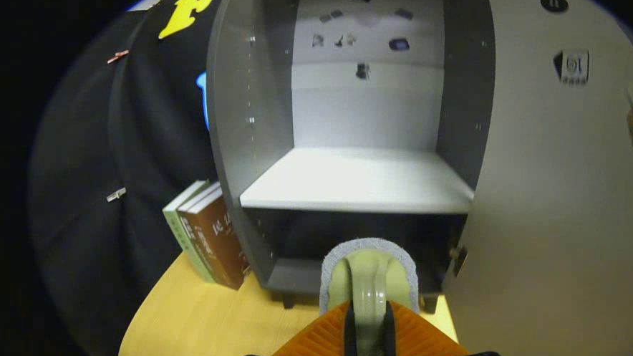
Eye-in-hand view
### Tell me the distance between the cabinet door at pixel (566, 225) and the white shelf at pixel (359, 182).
Approximately 28.3 centimetres.

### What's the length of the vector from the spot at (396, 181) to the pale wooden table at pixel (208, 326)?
Approximately 53.9 centimetres.

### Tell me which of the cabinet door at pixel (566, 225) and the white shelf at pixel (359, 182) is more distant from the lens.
The white shelf.

